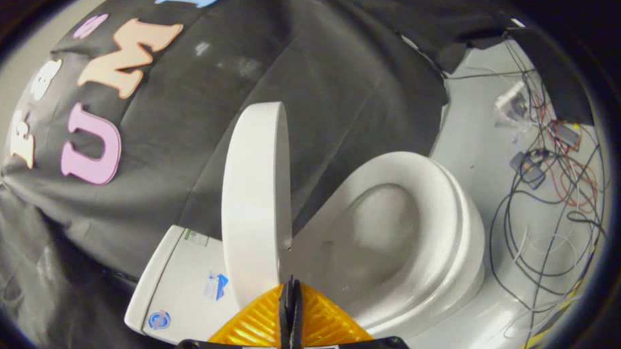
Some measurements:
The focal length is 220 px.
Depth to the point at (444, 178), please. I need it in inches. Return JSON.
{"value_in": 9.4}

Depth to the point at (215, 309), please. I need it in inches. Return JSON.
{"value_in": 12.3}

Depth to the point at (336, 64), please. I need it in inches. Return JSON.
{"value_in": 25.9}

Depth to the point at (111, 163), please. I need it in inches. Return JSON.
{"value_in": 20.5}

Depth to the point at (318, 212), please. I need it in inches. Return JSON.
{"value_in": 17.6}

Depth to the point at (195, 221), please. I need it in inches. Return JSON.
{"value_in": 25.1}

